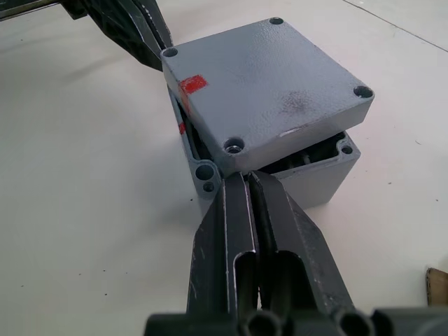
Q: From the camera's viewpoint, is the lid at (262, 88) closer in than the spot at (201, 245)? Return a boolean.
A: false
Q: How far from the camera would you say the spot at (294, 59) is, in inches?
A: 4.7 inches
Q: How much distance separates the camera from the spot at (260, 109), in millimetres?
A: 103 millimetres
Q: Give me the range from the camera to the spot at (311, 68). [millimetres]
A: 115 millimetres
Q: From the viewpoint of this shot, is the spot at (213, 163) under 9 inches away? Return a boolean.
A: true
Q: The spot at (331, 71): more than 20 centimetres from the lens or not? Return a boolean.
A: false
